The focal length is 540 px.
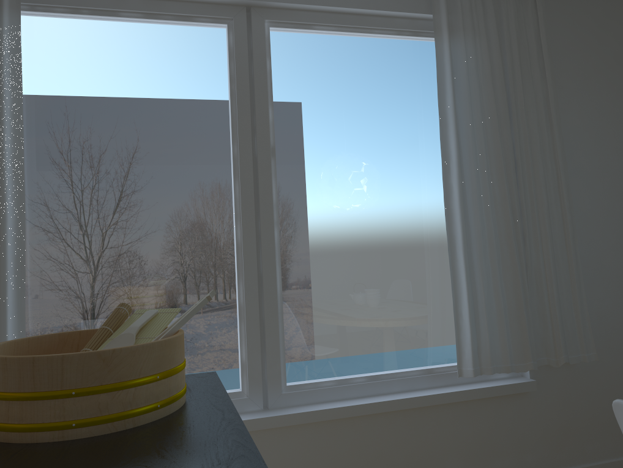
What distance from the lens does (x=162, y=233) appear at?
2462mm

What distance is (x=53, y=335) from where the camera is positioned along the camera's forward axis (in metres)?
1.22

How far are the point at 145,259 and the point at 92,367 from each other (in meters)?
1.56

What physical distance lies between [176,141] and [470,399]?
187 cm

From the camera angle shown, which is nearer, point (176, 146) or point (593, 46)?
point (176, 146)

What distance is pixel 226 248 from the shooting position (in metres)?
2.54

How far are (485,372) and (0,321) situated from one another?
213 cm

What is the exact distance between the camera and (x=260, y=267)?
8.52 ft

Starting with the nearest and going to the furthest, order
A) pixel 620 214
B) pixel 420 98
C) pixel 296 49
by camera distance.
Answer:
pixel 296 49
pixel 420 98
pixel 620 214

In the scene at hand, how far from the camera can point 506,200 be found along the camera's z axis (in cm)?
273

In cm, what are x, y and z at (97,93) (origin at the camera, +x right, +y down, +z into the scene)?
(-97, -64, 242)

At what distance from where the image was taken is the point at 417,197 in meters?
2.82

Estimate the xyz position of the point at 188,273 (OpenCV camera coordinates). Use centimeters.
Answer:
(-56, 18, 248)

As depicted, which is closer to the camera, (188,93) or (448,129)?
(188,93)

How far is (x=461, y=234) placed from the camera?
8.81 feet

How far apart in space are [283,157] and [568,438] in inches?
80.9

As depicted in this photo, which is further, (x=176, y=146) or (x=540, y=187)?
(x=540, y=187)

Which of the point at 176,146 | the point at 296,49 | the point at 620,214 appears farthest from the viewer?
the point at 620,214

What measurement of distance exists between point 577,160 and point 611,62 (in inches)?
25.9

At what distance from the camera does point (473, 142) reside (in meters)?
2.72

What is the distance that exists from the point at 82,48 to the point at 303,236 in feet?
4.39

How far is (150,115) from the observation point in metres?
2.47

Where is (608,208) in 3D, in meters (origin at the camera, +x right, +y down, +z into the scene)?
(1.67, -0.14, 3.03)
